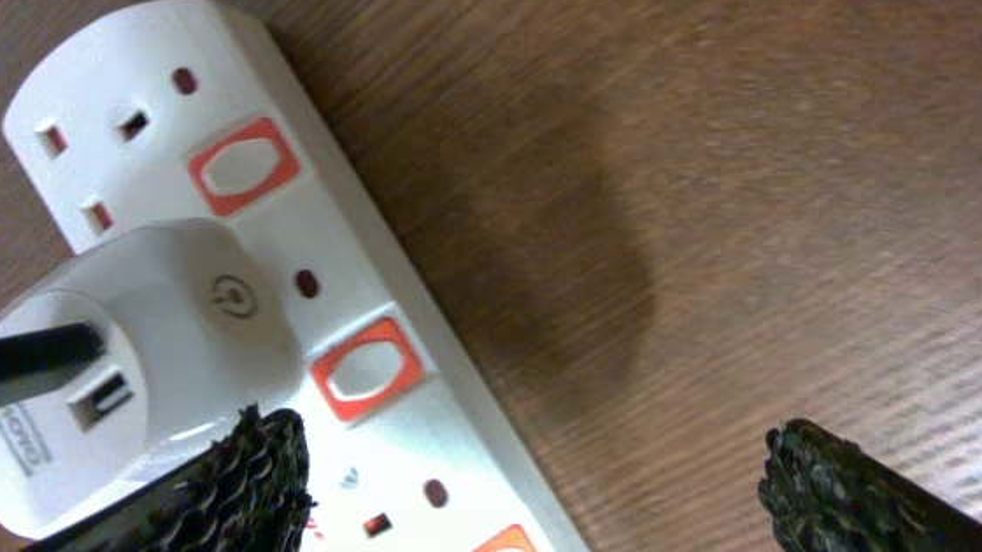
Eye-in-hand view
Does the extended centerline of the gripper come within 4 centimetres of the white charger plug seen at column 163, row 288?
No.
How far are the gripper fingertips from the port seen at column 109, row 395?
8.0 centimetres.
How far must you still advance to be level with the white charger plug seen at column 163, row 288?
2.0 centimetres.
